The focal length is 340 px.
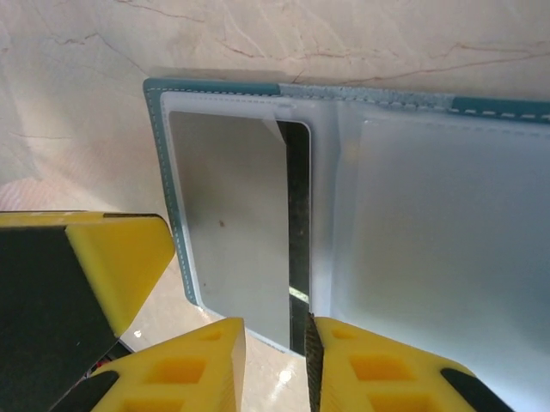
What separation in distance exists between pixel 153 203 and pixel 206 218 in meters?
0.049

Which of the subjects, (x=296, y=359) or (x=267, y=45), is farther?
(x=296, y=359)

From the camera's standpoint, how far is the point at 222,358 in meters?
0.067

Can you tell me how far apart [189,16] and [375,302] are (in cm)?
10.1

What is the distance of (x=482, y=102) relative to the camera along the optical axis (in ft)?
0.216

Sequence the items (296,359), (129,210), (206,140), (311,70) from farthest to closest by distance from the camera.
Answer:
(129,210)
(296,359)
(206,140)
(311,70)

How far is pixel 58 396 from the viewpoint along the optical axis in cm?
9.1

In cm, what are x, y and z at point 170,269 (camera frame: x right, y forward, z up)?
(-5.3, 17.7, -3.3)

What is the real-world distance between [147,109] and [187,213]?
0.146 ft

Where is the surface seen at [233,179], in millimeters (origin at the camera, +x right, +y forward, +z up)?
(-12, 107, 9)

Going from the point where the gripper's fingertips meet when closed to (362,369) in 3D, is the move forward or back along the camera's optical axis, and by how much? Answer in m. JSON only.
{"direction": "back", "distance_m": 0.023}

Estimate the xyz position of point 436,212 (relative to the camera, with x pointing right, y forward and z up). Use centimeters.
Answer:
(3.6, 7.4, -0.1)

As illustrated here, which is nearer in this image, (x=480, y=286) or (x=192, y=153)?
(x=480, y=286)

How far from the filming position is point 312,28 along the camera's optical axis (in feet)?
0.269

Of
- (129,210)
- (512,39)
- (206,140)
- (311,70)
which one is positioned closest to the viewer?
(512,39)

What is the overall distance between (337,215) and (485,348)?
0.047m

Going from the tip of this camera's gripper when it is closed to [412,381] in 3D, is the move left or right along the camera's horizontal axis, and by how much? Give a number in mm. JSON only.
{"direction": "right", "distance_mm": 23}

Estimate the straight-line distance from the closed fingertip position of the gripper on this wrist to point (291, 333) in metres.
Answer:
0.032

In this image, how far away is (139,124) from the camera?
0.458 feet

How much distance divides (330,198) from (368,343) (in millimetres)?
36

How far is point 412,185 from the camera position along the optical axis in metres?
0.074

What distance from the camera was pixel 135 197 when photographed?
0.167 metres

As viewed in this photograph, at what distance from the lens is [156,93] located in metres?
0.120

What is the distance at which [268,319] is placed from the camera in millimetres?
127

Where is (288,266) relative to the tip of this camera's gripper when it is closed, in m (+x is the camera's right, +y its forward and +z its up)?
(0.004, 0.016, 0.016)

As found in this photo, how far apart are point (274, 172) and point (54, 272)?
65 mm

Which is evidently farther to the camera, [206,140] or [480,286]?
[206,140]
